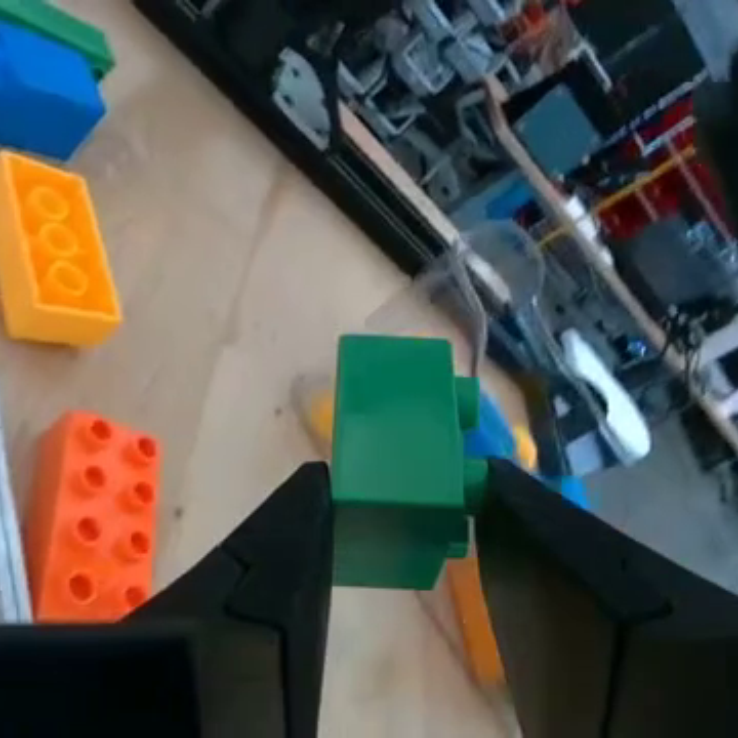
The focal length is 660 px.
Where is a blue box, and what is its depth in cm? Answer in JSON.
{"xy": [7, 74], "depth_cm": 23.7}
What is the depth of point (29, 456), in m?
0.202
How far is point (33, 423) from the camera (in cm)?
20.8
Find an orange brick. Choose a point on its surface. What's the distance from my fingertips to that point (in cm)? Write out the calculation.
Where the fingertips would meet: at (399, 484), depth ≈ 10.9 cm
Orange brick: at (89, 525), depth ≈ 18.3 cm
Forward = object depth - fingertip depth = 18.3 - 10.9 = 7.4 cm
Right of the fingertips ≈ -7.9 cm
Down from the fingertips ≈ 2.4 cm
Distance = √(forward² + right² + down²) = √(7.4² + (-7.9)² + 2.4²) = 11.1 cm
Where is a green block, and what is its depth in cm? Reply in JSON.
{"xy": [402, 474], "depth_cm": 9.9}
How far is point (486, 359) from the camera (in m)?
0.568
